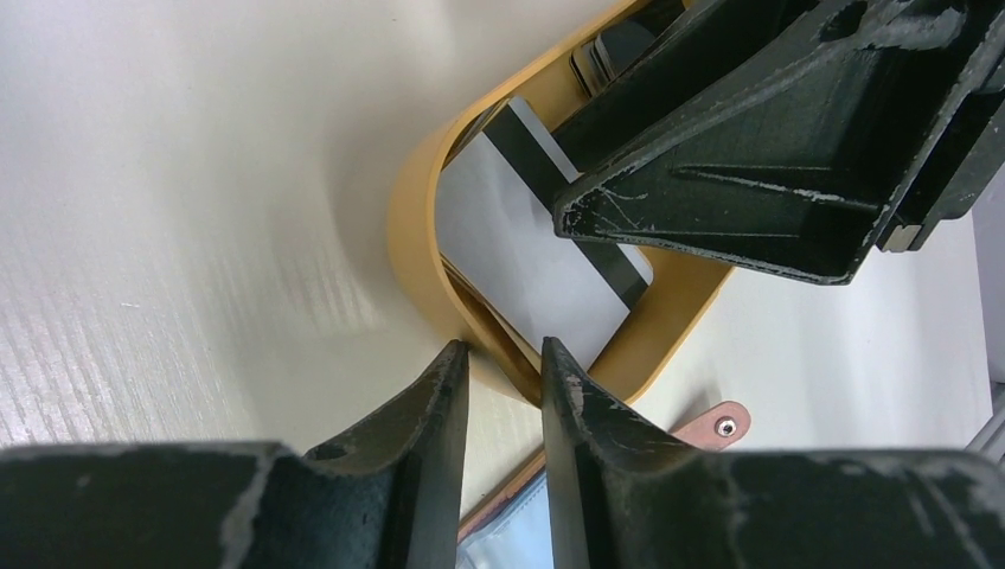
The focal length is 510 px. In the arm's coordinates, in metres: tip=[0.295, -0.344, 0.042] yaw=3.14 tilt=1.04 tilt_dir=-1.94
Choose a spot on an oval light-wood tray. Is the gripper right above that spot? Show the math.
Oval light-wood tray: pixel (689, 279)
Spot straight below the gripper: (504, 350)
Error right in the image ≈ 0.076 m
Error up in the image ≈ 0.022 m
Image right, in the arm's axes = (cos(yaw), sin(yaw)) = (cos(3.14), sin(3.14)) = (-1.000, 0.002)
Image up, in the arm's axes = (-sin(yaw), cos(yaw)) = (-0.002, -1.000)
Move = error right · image right + error up · image up = 0.076 · (-1.000, 0.002) + 0.022 · (-0.002, -1.000) = (-0.076, -0.022) m
Goal = tip + move = (0.295, -0.344) + (-0.076, -0.022) = (0.219, -0.366) m
Length of the move = √((-0.076)² + (-0.022)²) = 0.079 m
Lined up (within 0.02 m)? 0.079 ≥ 0.02, so no
